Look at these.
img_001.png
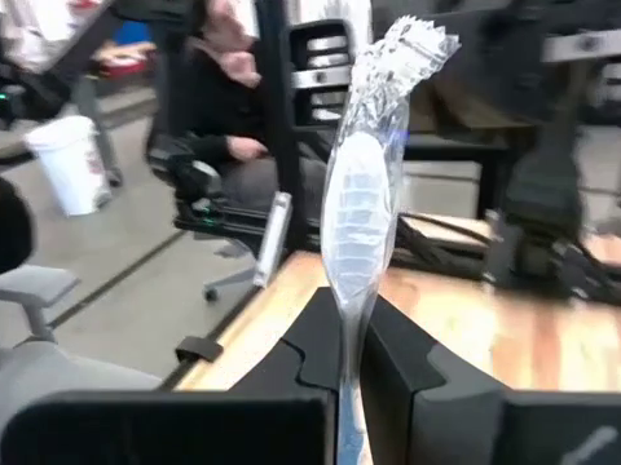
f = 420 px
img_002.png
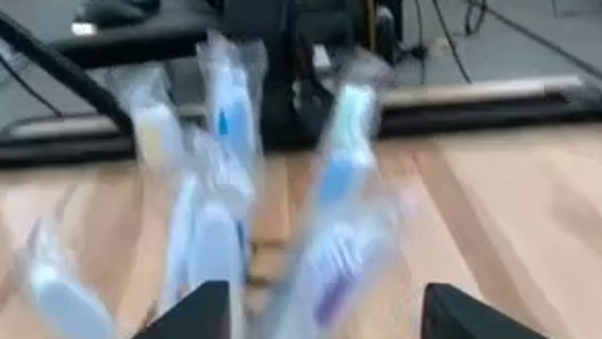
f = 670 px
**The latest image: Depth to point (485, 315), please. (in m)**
0.090

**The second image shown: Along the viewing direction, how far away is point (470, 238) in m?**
0.555

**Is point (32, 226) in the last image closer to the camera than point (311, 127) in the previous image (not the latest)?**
no

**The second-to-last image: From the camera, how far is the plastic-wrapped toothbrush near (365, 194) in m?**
0.093

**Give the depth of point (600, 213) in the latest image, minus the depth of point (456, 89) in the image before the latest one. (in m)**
0.425

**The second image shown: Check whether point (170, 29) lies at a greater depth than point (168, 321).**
yes

